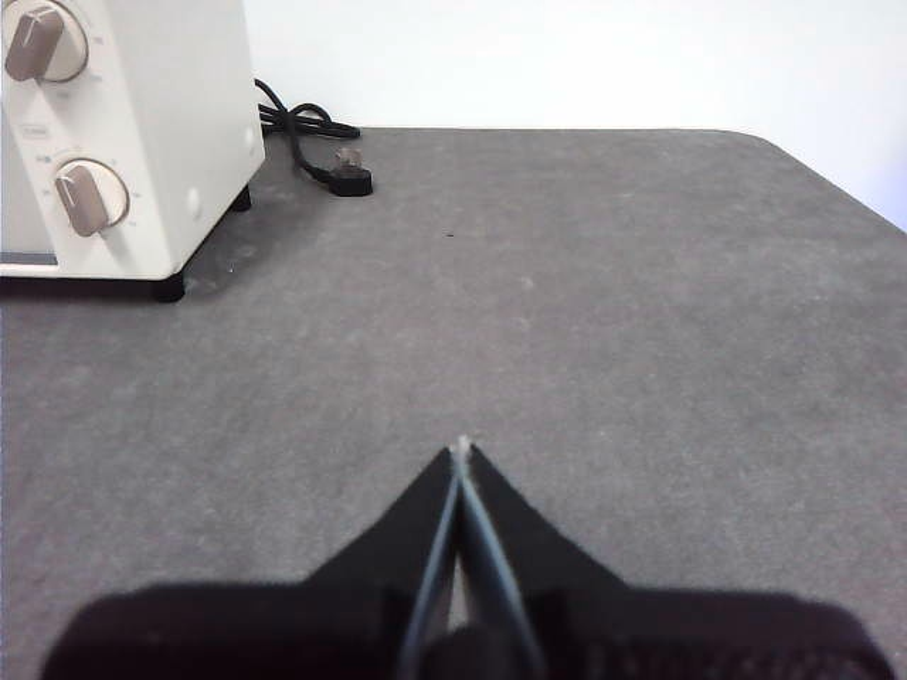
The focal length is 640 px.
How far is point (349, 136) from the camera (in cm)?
69.7
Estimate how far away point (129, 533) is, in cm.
25.4
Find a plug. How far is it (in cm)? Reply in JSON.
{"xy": [350, 180], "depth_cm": 55.7}
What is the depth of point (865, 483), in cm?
29.3
